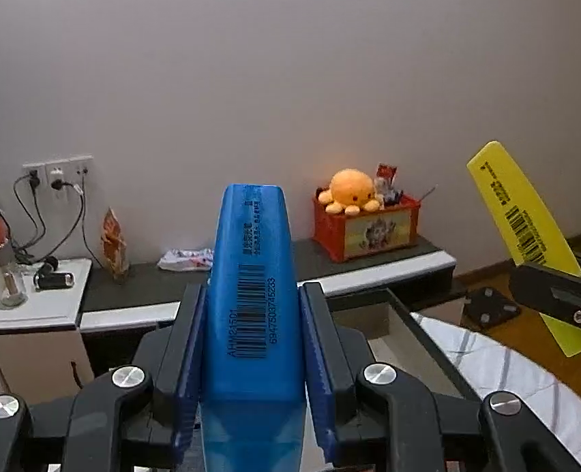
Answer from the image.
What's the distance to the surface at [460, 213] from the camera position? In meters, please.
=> It's about 1.726 meters away.
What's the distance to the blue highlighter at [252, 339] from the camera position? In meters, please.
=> It's about 0.097 meters away.
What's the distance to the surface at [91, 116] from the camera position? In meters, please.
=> It's about 1.139 meters away.
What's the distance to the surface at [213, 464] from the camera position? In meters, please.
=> It's about 0.091 meters away.
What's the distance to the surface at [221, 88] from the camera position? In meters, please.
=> It's about 1.235 meters away.
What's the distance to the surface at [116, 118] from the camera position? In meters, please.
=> It's about 1.168 meters away.
